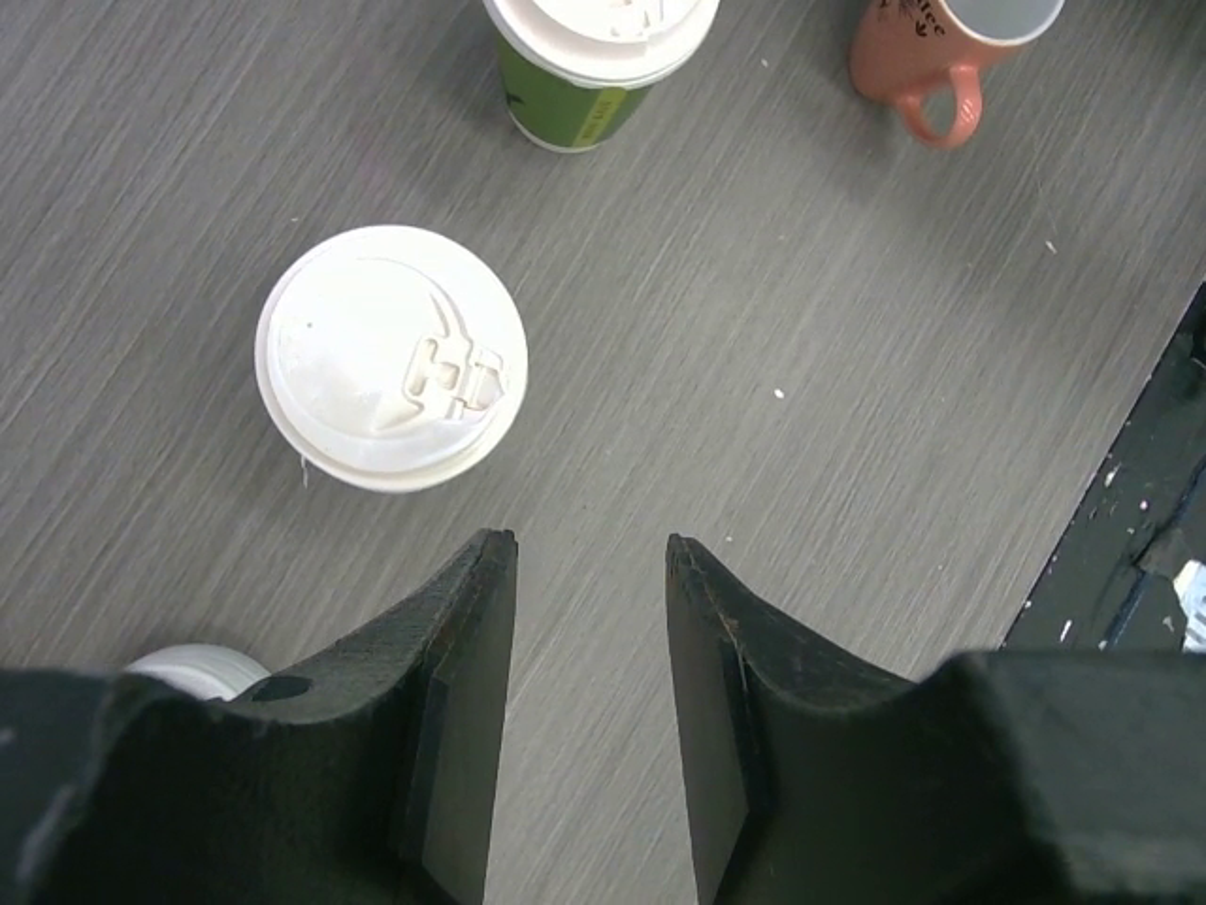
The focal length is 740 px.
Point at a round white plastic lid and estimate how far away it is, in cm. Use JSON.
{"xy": [391, 347], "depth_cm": 24.2}
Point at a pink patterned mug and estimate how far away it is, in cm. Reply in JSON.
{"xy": [914, 48], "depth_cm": 33.4}
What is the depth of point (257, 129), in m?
0.34
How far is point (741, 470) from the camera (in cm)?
38.7
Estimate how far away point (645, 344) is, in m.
0.38
